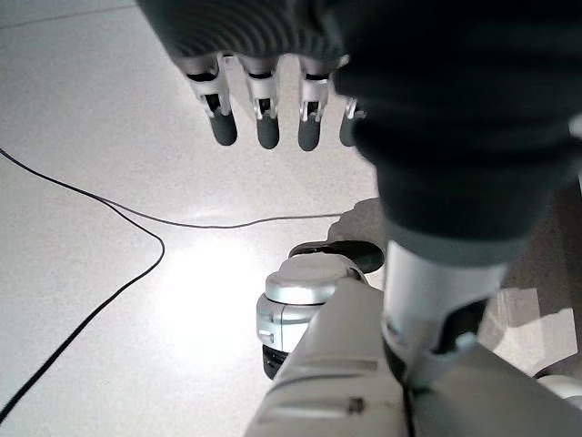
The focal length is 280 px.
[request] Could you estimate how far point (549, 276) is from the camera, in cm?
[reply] approximately 55.9 centimetres
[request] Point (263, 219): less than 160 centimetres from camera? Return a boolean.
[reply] true
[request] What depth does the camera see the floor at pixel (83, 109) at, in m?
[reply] approximately 0.731 metres
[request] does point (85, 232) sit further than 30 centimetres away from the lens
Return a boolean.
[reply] true
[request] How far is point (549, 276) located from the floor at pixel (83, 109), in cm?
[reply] approximately 113.1 centimetres
